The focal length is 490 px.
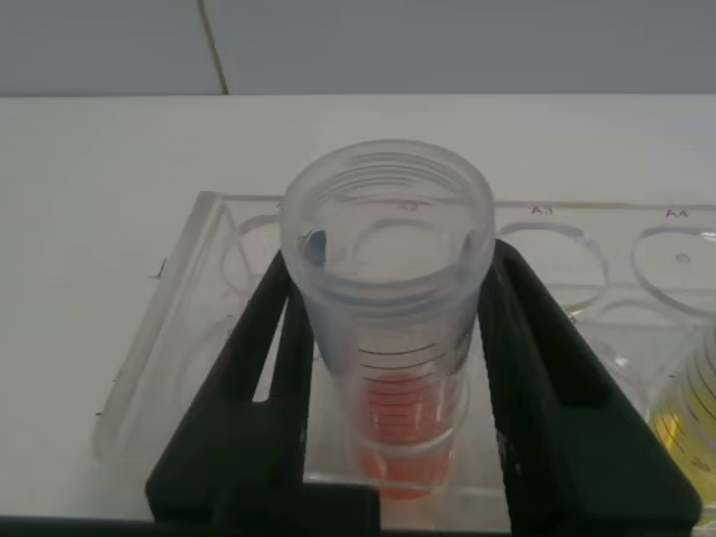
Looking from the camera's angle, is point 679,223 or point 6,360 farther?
point 679,223

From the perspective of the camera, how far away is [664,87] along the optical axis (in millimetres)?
295

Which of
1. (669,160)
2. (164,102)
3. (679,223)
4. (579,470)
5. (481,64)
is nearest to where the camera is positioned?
(579,470)

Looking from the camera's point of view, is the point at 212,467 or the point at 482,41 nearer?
the point at 212,467

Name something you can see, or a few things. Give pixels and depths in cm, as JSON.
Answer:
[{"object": "rack", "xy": [164, 343], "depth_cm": 20.2}, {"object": "red tube", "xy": [393, 299], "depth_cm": 9.0}]

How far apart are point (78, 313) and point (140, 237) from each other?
49 millimetres

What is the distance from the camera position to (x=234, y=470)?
0.06 m

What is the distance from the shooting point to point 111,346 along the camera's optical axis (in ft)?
0.66

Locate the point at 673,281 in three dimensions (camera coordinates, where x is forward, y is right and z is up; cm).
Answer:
(21.2, 13.8, -0.6)

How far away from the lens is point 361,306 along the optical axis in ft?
0.30

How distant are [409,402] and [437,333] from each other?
0.077ft

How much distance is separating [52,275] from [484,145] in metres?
0.24

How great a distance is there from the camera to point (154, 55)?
0.31m

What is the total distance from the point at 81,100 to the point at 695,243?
0.38 metres

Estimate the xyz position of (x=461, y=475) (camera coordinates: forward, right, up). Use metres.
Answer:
(0.158, 0.034, -0.068)

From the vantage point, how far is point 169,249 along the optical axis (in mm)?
237

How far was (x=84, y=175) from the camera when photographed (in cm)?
27.9

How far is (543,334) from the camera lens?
0.09m
